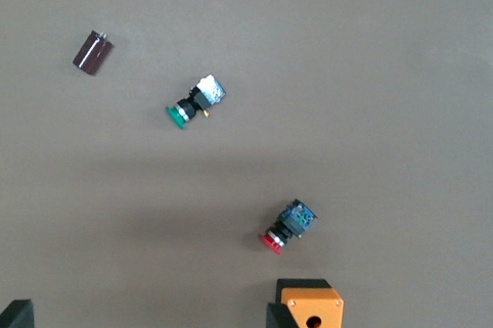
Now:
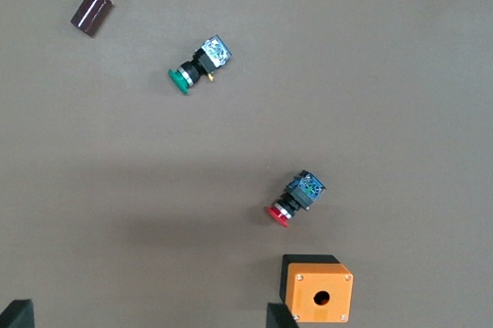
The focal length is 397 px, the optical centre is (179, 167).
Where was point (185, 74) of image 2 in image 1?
[181, 110]
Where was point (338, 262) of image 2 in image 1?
[329, 286]
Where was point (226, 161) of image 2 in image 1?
[222, 192]
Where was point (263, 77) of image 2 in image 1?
[256, 111]
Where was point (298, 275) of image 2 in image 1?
[290, 301]
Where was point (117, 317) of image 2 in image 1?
out of view
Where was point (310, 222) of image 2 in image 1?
[302, 248]
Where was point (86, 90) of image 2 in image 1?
[87, 125]
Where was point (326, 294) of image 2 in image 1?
[318, 319]
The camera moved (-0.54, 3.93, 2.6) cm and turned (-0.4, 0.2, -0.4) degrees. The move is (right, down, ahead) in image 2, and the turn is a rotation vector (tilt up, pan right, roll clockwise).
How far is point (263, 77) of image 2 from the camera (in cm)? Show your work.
In image 1: (256, 111)
Lens distortion: small
Without the rotation = (256, 111) rotated by (0.4, -0.2, 0.4) degrees = (255, 109)
Parallax in y = 109 − 77 = 32 px
Pixels from centre = 109 − 167 = -58 px
Depth = (focal length × move down − pixels from centre × move ahead) ÷ parallax = (397 × 3.93 − (-58) × 2.6) ÷ 32 = (1560.21 − (-150.8)) ÷ 32 = 1711.01 ÷ 32 = 53.5 cm
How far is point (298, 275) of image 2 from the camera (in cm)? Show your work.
In image 1: (290, 301)
Lens distortion: small
Without the rotation = (290, 301) rotated by (0.4, -0.2, 0.4) degrees = (287, 299)
Parallax in y = 299 − 275 = 24 px
Pixels from centre = 299 − 167 = 132 px
Depth = (focal length × move down − pixels from centre × move ahead) ÷ parallax = (397 × 3.93 − 132 × 2.6) ÷ 24 = (1560.21 − 343.2) ÷ 24 = 1217.01 ÷ 24 = 50.7 cm
